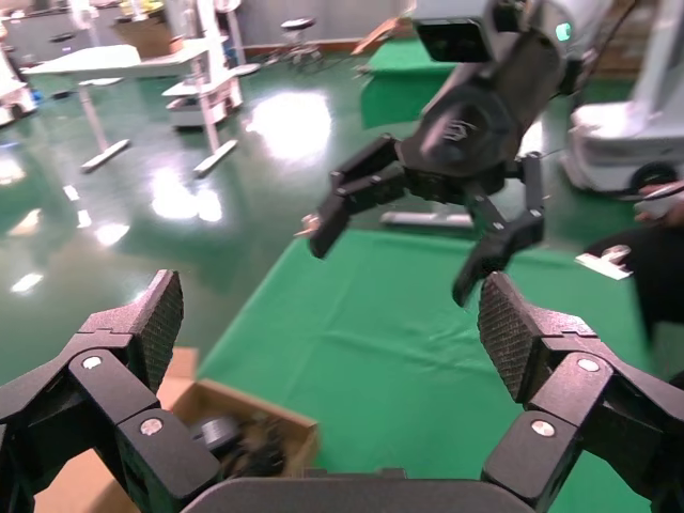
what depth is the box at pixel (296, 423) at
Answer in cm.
53.8
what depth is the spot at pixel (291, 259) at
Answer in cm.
85.6
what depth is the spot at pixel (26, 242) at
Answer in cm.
243.5
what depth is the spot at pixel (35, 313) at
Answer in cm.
195.2
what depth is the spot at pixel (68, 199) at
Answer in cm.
279.8
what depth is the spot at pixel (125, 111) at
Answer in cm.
413.2
